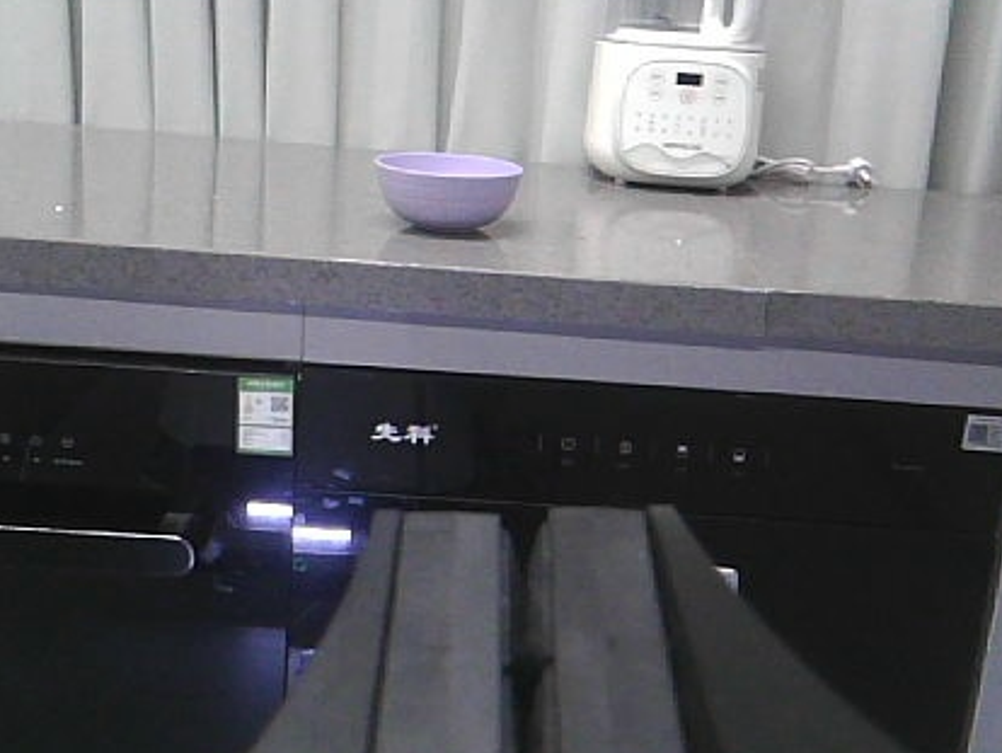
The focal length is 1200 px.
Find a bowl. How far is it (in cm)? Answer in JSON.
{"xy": [439, 190], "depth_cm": 101.0}
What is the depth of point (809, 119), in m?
1.552
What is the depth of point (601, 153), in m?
1.393
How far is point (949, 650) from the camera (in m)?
1.021
